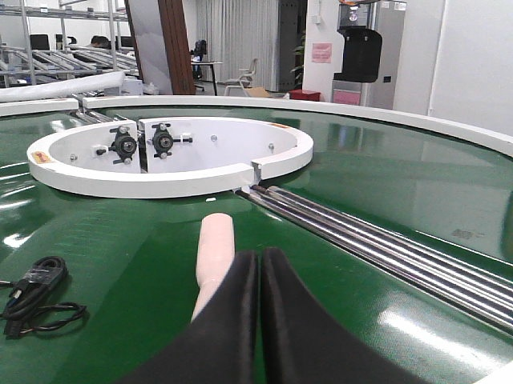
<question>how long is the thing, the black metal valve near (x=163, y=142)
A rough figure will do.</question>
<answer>It comes to about 9 cm.</answer>
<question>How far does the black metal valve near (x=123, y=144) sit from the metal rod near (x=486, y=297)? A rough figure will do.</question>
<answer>Straight line: 91 cm.</answer>
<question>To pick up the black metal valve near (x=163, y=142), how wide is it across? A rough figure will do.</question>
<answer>My estimate is 6 cm.</answer>
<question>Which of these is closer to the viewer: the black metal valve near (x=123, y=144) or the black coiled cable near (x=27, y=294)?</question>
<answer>It's the black coiled cable.</answer>
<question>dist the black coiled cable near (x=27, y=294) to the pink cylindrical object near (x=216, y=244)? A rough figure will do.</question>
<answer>Approximately 19 cm.</answer>
